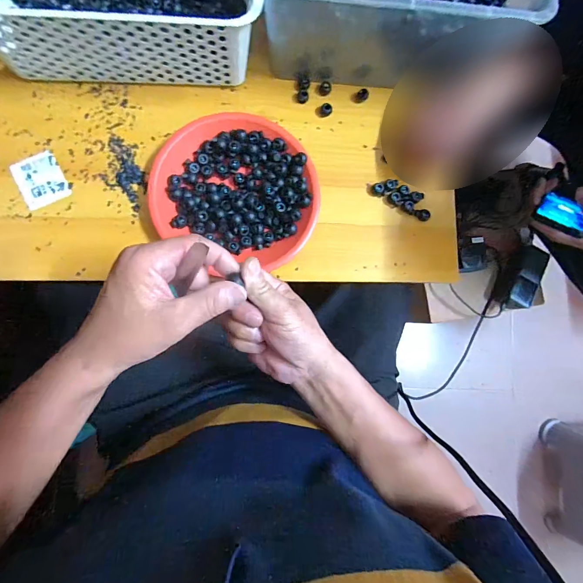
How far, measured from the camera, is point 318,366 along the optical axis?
31.2cm

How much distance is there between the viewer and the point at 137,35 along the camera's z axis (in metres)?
0.35

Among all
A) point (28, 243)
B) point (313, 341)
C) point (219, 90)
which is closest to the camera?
point (313, 341)

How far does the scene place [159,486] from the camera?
30.8cm

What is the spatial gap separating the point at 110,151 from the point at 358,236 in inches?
12.67

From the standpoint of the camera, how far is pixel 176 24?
1.094 ft

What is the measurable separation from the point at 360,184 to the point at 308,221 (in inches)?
3.82

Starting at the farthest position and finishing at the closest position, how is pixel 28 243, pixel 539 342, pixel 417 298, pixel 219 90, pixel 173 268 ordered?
pixel 539 342
pixel 417 298
pixel 219 90
pixel 28 243
pixel 173 268

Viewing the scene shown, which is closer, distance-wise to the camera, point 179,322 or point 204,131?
point 179,322

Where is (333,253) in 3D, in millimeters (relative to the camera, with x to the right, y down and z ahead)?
(53, -48, 435)

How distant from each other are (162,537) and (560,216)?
24.89 inches

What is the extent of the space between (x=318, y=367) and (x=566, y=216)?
18.18 inches

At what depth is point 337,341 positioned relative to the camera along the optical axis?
0.47m

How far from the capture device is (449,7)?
0.33 m

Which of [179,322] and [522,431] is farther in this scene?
[522,431]

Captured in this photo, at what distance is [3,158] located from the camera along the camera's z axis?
39.8 cm

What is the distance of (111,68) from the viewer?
39.1 cm

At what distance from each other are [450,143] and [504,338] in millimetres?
734

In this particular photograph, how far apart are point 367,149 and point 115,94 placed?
0.32 metres

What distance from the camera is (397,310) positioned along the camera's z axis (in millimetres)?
478

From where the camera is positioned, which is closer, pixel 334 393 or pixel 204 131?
pixel 334 393

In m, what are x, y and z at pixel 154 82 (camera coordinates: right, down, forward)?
(-0.167, -0.255, 0.417)

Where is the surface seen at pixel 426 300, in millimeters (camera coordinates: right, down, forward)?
(284, 20, 720)
